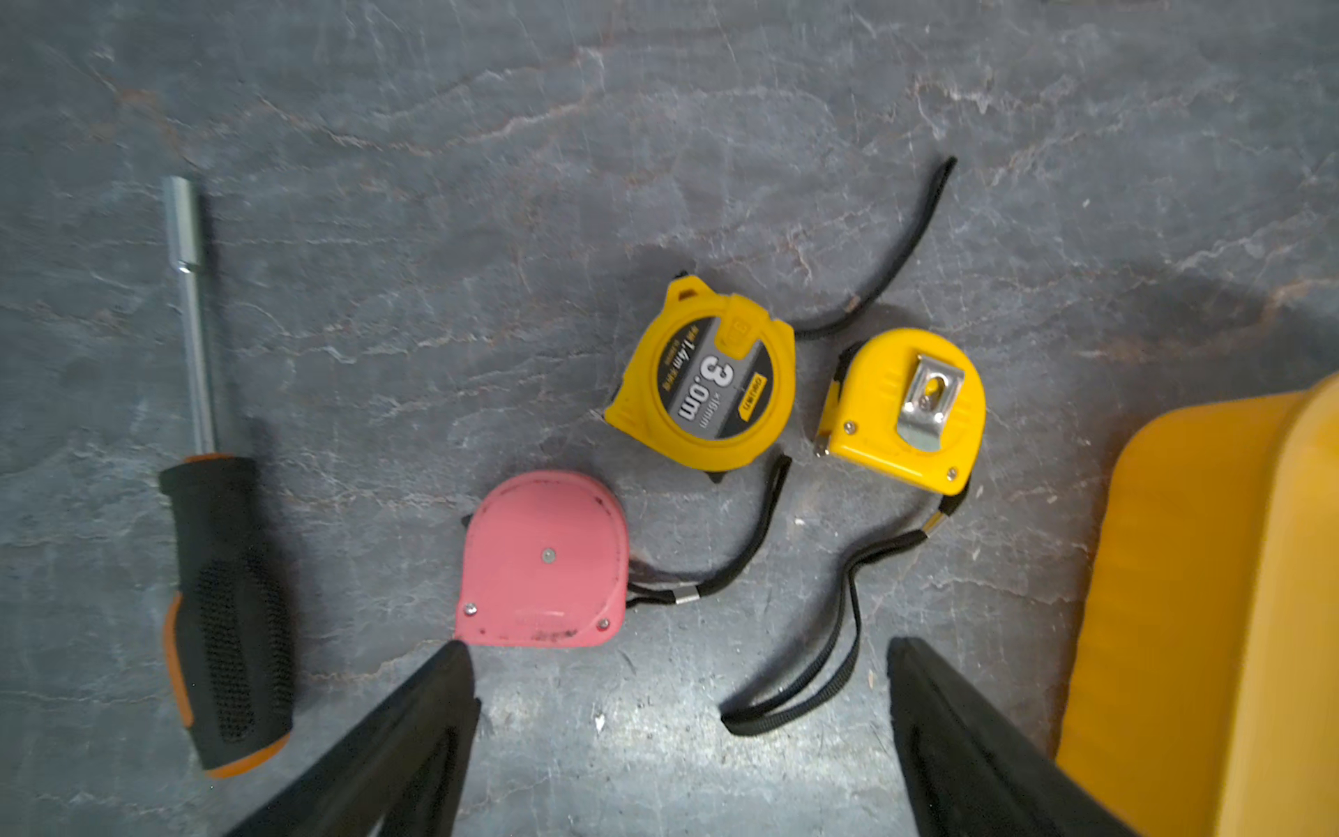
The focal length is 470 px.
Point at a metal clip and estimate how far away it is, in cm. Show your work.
Location: (936, 381)
Edges: (914, 447), (942, 362)
Apparent size = √((942 − 914)² + (447 − 362)²) = 89 px
Actual size ≈ 3.2 cm
Distance from the camera = focal length × actual size / apparent size = 470 × 3.2 / 89 = 16.9 cm
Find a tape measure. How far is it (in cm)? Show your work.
Location: (704, 399)
Edges: (673, 460), (754, 302)
Apparent size = √((754 − 673)² + (460 − 302)²) = 178 px
Actual size ≈ 5.9 cm
Distance from the camera = focal length × actual size / apparent size = 470 × 5.9 / 178 = 15.6 cm
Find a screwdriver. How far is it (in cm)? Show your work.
Location: (225, 629)
Edges: (172, 176), (242, 772)
Apparent size = √((242 − 172)² + (772 − 176)²) = 600 px
Actual size ≈ 19.8 cm
Distance from the camera = focal length × actual size / apparent size = 470 × 19.8 / 600 = 15.5 cm
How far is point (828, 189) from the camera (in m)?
0.20
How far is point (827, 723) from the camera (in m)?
0.19
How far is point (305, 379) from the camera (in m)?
0.18
